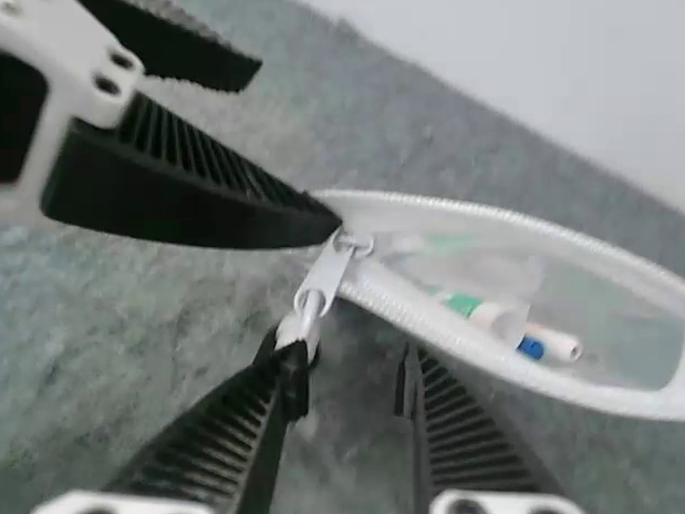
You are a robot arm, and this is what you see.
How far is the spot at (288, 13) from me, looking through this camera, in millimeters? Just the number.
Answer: 556
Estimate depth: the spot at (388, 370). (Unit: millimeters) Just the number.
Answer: 300
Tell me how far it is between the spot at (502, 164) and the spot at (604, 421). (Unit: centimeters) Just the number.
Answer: 22.8
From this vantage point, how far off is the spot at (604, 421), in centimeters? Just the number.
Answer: 30.0
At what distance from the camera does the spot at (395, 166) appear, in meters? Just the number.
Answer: 0.414
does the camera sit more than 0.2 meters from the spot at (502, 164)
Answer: Yes
